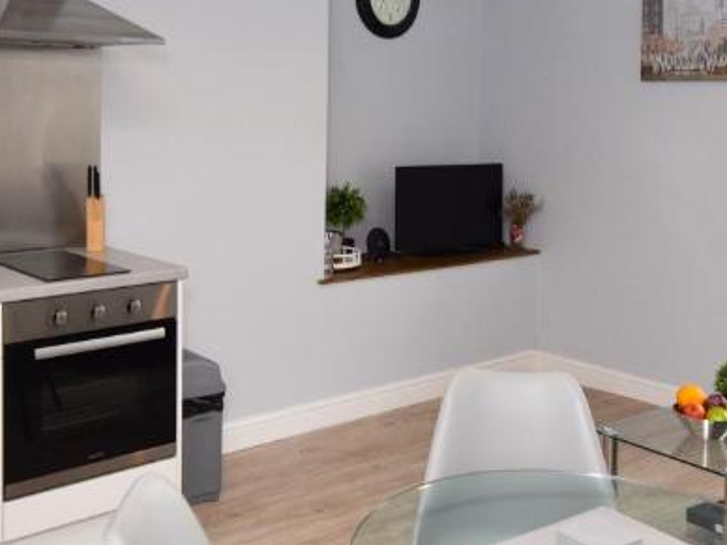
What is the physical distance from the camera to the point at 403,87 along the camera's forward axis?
5507 millimetres

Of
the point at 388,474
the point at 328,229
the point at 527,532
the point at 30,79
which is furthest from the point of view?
the point at 328,229

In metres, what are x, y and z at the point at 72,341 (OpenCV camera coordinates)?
(-0.96, 0.22, 3.18)

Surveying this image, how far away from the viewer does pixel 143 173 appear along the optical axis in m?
3.94

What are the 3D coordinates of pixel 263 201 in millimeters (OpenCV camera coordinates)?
(-459, -330, 4372)

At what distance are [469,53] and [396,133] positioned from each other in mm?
762

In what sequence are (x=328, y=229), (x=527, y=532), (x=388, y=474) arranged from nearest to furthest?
(x=527, y=532) → (x=388, y=474) → (x=328, y=229)

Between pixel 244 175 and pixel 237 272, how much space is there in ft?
1.43

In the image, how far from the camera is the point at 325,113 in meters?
4.53

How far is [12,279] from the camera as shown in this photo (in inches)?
124

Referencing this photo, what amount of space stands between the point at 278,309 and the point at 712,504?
2548 mm

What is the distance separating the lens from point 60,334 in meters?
3.15

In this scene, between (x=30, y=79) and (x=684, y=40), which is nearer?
(x=30, y=79)

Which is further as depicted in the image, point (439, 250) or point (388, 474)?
point (439, 250)

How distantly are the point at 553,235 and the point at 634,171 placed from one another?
638 millimetres

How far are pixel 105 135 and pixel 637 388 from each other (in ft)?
10.2

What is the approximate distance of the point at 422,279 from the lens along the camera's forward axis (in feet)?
16.8

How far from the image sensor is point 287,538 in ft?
11.9

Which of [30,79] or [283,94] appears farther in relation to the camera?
[283,94]

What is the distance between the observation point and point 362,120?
5.34 metres

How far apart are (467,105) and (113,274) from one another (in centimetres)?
318

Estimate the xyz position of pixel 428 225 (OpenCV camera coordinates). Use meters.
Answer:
(0.34, -0.27, 5.38)

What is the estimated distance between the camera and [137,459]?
11.3ft
